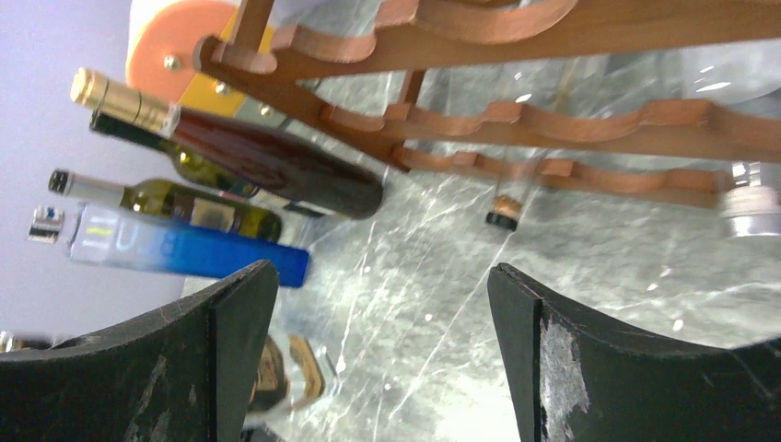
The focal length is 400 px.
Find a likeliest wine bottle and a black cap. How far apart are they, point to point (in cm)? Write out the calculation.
Likeliest wine bottle: at (262, 152), depth ≈ 39.9 cm
Black cap: at (58, 180), depth ≈ 45.1 cm
Difference in the image plane ≈ 25.3 cm
Depth difference = 45.1 - 39.9 = 5.2 cm
Total distance = √(difference in the image plane² + depth difference²) = √(25.3² + 5.2²) = 25.8 cm
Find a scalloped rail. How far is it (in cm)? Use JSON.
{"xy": [457, 32], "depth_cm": 17.0}
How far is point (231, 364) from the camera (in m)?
0.11
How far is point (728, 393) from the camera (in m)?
0.04
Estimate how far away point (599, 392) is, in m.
0.07
